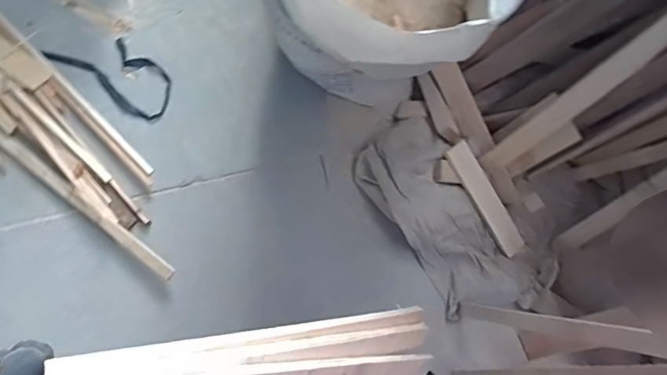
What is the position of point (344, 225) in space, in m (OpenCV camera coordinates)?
(0.030, 0.109, 1.420)

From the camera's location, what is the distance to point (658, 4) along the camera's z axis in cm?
109.1

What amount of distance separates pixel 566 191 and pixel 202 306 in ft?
3.581

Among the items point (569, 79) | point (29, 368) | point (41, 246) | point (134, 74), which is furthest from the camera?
point (134, 74)

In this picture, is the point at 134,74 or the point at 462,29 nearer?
the point at 462,29

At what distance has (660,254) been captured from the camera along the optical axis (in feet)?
3.872

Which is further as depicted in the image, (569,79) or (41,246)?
(41,246)

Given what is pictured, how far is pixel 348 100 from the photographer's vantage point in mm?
1463

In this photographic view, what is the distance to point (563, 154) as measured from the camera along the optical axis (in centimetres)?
133.4

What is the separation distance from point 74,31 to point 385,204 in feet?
3.726

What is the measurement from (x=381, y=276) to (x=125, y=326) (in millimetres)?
692

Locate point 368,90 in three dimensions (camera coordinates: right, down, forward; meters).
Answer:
(0.101, -0.279, 1.426)

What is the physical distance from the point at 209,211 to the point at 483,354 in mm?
849

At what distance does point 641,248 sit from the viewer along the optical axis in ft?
3.959

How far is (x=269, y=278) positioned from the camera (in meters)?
1.403

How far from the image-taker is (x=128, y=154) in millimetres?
1457

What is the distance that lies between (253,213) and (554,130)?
0.847m

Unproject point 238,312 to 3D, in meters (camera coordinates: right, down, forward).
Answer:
(-0.261, 0.345, 1.365)

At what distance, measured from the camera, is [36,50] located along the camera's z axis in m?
1.543

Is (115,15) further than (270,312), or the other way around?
(115,15)

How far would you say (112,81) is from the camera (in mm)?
1536

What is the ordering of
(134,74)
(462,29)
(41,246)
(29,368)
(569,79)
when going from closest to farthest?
(29,368) < (462,29) < (569,79) < (41,246) < (134,74)

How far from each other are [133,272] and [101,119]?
0.485 metres
